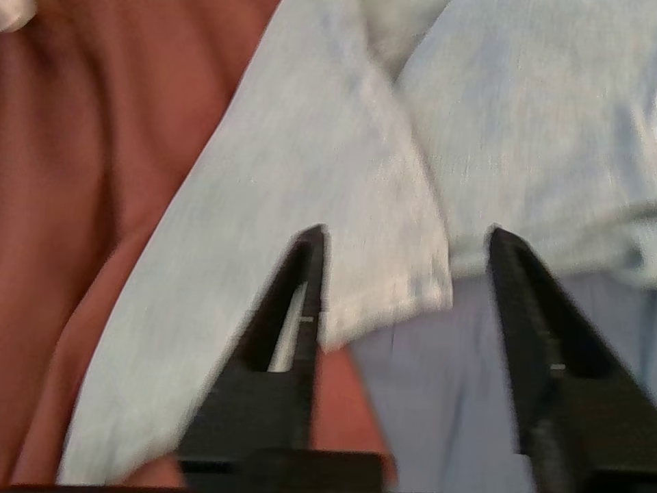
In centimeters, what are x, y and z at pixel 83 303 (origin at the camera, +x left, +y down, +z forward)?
(14.7, 3.4, 27.7)

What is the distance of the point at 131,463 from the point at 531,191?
0.294 metres

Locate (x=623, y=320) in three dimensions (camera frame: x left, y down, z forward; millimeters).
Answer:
(-199, 50, 279)

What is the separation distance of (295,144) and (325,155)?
19 mm

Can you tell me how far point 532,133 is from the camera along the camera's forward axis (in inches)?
10.76

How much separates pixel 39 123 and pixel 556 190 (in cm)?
32.9

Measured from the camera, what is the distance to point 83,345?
0.272 meters

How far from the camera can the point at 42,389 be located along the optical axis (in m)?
0.276

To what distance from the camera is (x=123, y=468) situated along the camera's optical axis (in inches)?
10.48

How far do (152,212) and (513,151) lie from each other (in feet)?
0.764

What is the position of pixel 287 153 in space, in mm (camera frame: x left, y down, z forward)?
(24, -57, 270)

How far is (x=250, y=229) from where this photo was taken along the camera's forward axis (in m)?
0.263

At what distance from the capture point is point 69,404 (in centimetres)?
27.6

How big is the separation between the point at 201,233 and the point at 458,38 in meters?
0.210

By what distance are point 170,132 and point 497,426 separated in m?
0.282

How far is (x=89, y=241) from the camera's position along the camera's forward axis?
0.289 m

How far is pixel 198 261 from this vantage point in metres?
0.262

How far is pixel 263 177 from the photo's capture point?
0.267 metres
